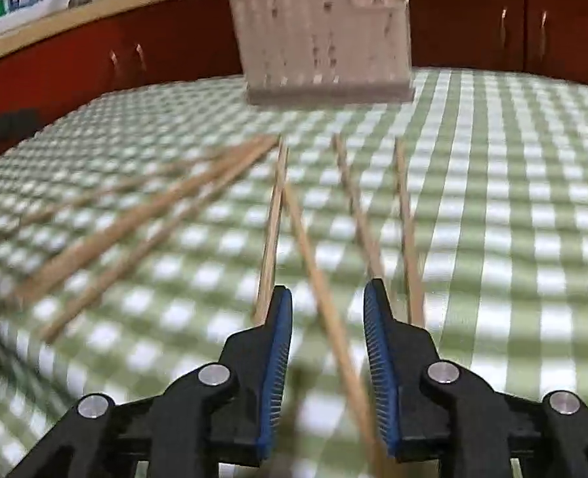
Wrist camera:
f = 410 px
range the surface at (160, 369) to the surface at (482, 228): 18 centimetres.
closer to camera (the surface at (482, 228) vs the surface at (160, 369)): The surface at (160, 369).
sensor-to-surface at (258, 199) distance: 27 centimetres.
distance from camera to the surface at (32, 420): 19 centimetres.
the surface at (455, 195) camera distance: 24 centimetres.
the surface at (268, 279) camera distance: 20 centimetres.
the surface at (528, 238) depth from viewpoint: 19 centimetres.
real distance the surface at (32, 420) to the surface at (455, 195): 30 centimetres.
